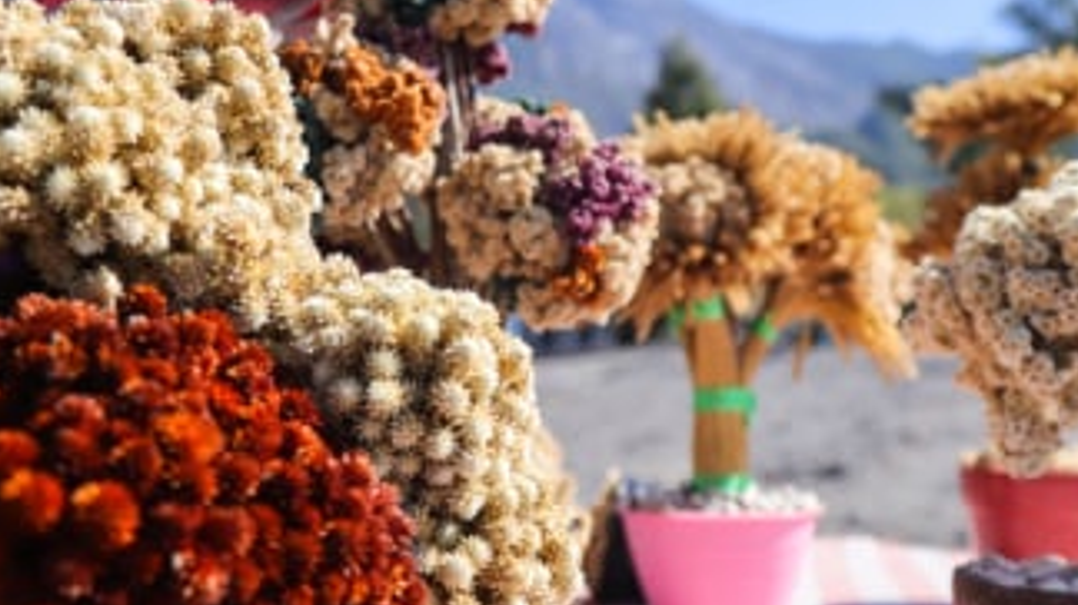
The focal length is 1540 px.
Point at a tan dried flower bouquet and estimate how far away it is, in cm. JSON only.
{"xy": [999, 167], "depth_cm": 87.7}
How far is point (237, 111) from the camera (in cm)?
43.3
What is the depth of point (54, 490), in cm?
33.0
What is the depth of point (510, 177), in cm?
60.9
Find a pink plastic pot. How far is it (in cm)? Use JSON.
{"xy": [720, 576], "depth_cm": 76.6}
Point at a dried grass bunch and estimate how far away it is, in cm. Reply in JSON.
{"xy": [760, 264], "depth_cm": 75.7}
